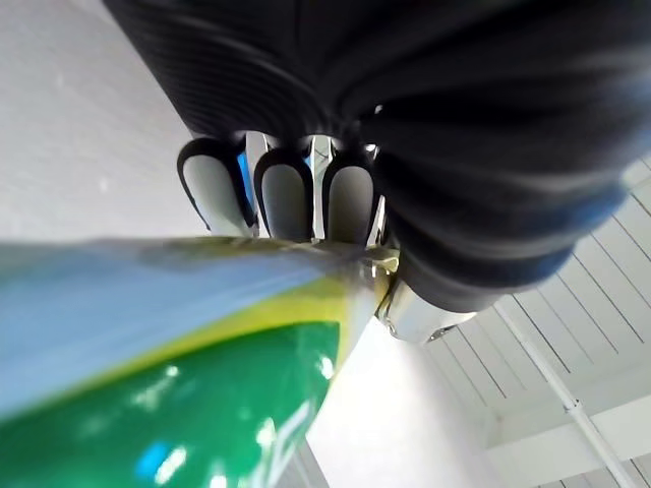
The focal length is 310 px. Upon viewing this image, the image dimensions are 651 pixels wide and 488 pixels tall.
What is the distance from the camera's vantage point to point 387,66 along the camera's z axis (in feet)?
0.180

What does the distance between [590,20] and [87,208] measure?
81.2cm

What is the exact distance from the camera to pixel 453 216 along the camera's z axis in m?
0.065

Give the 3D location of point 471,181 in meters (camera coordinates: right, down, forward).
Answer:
(0.027, -0.015, 0.060)

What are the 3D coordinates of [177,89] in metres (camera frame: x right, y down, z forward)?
(-0.036, -0.038, 0.071)

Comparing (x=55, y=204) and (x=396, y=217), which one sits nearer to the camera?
(x=396, y=217)

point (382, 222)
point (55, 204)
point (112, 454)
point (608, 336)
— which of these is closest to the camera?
point (112, 454)

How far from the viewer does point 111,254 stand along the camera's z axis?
75mm

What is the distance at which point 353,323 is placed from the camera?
3.61 inches

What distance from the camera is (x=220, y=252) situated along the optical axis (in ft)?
0.275

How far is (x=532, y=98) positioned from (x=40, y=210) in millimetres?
772

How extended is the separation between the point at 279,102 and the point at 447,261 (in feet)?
0.179

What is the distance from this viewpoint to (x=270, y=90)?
0.229 ft

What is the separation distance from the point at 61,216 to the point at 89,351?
2.399ft

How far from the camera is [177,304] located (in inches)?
2.55

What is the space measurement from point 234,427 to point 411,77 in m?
0.070

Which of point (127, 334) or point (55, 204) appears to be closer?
point (127, 334)

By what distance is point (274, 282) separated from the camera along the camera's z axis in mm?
80

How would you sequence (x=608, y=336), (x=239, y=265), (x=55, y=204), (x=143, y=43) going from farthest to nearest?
(x=608, y=336) → (x=55, y=204) → (x=239, y=265) → (x=143, y=43)

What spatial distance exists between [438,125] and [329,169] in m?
0.046

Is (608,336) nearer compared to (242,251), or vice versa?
(242,251)

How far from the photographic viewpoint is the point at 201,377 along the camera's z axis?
0.174ft

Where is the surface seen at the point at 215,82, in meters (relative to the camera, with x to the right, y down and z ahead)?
(-0.026, -0.038, 0.068)
